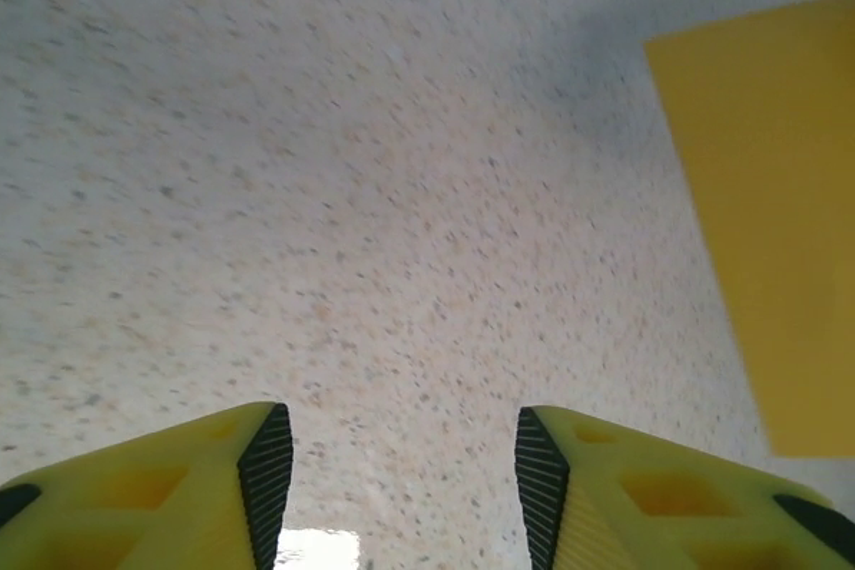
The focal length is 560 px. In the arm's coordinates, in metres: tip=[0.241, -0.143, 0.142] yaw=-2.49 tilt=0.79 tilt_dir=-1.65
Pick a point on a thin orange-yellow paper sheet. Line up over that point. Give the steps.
Thin orange-yellow paper sheet: pixel (792, 72)
Going straight down, the gripper lands at: (204, 342)
Error right in the image ≈ 0.178 m
Error up in the image ≈ 0.102 m
Image right, in the arm's axes = (cos(yaw), sin(yaw)) = (cos(-2.49), sin(-2.49)) = (-0.795, -0.606)
Image up, in the arm's axes = (-sin(yaw), cos(yaw)) = (0.606, -0.795)
Move = error right × image right + error up × image up = 0.178 × (-0.795, -0.606) + 0.102 × (0.606, -0.795) = (-0.080, -0.189) m
Goal = tip + move = (0.241, -0.143) + (-0.080, -0.189) = (0.161, -0.332) m
Distance to move = √((-0.080)² + (-0.189)²) = 0.205 m
Lined up already (within 0.02 m)? 0.205 ≥ 0.02, so no
